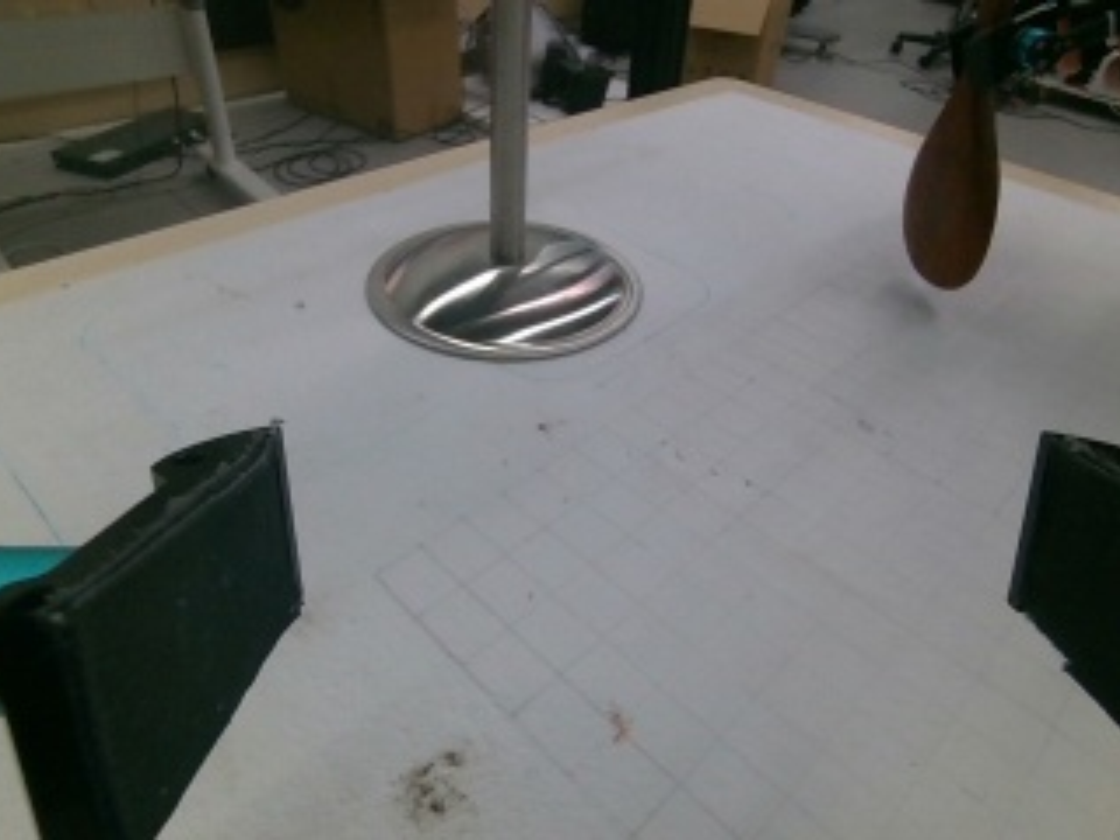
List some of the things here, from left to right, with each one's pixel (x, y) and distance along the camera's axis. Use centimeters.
cardboard box: [386, 68], 199.8 cm
round metal stand: [505, 288], 40.1 cm

